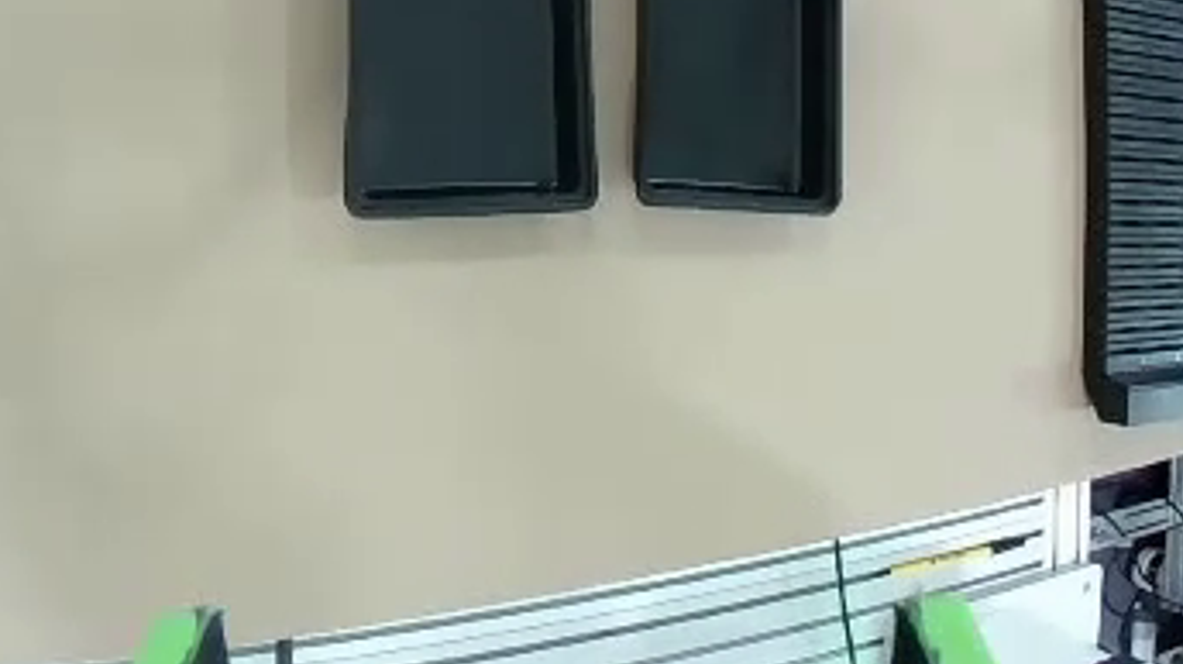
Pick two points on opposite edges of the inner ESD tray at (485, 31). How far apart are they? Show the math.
Physical size ≈ 12.9 cm
Edge pixels: (350, 33), (587, 30)
Size in the image = √((587 − 350)² + (33 − 30)²) = 237 px
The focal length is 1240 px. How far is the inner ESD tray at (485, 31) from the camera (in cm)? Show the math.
Depth = focal length × physical size / size in the image = 1240 × 12.9 / 237 = 67.5 cm
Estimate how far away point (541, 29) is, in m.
0.68
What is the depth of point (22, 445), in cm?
57.5
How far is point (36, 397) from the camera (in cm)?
57.7
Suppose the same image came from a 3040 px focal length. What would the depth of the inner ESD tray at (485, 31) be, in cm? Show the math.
Depth = focal length × physical size / size in the image = 3040 × 12.9 / 237 = 165.5 cm
